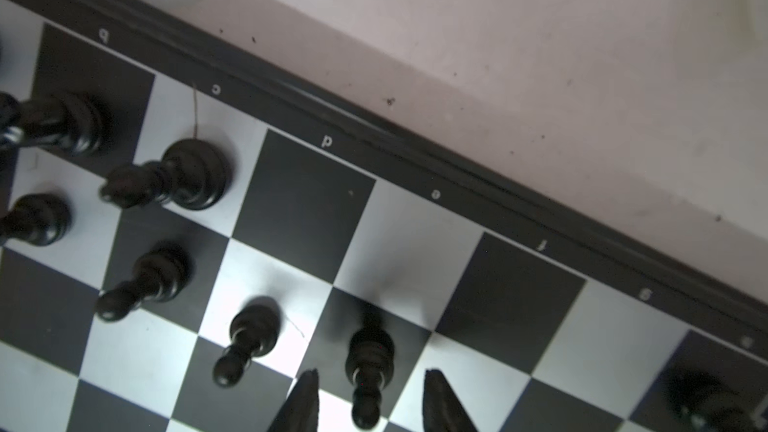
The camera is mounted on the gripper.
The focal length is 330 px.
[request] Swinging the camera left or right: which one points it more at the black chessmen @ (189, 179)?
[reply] left
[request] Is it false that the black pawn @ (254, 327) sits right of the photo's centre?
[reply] yes
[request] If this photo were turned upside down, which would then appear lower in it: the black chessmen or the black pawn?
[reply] the black chessmen
